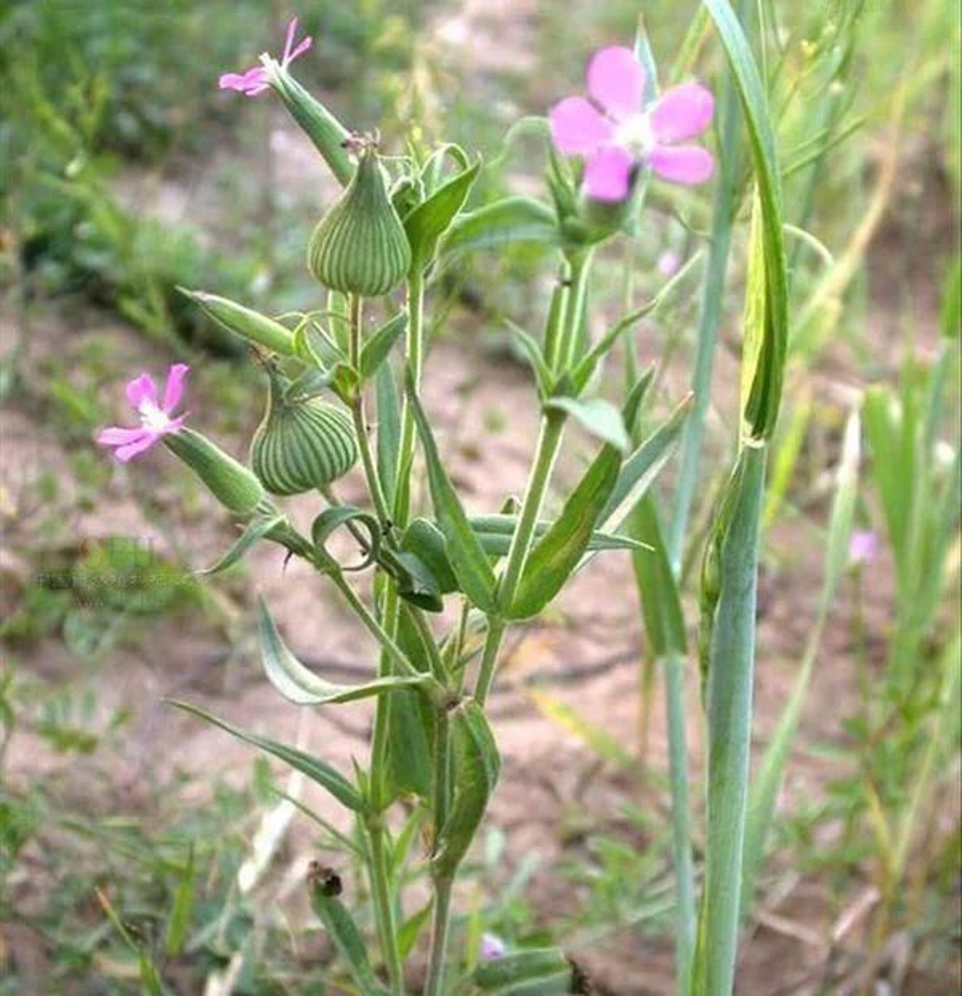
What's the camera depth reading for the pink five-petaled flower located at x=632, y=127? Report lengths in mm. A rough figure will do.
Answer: Approximately 399 mm.
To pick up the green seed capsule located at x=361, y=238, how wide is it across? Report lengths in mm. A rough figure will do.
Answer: Approximately 14 mm.
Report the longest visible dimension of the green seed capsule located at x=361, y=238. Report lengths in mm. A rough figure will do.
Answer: Approximately 22 mm.
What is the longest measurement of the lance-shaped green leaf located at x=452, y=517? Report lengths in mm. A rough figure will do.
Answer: Approximately 41 mm.
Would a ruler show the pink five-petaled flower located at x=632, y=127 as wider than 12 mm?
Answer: Yes.
